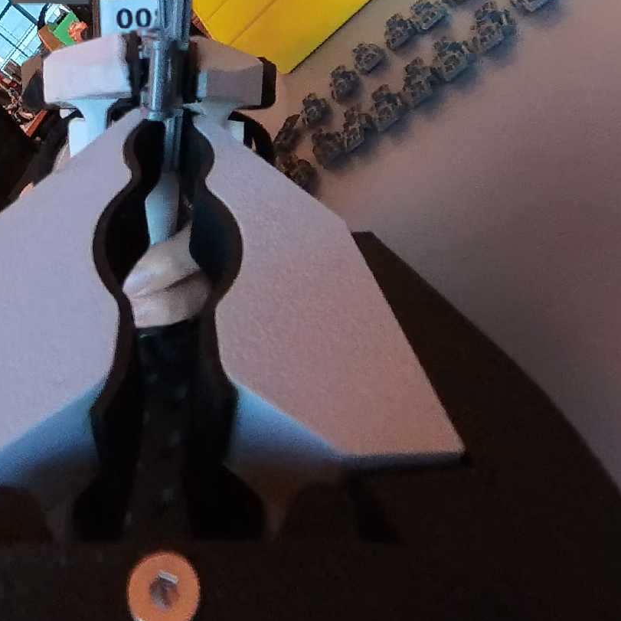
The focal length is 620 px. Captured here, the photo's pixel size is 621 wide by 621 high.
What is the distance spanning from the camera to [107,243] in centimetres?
9.2

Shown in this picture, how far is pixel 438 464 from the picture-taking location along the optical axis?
7.4cm

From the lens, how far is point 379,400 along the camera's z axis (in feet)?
0.255

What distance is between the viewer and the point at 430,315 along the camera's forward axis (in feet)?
0.290

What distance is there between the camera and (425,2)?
33.6 centimetres

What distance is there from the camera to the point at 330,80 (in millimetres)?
368

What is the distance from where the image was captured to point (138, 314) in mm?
224

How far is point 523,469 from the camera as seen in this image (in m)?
0.075
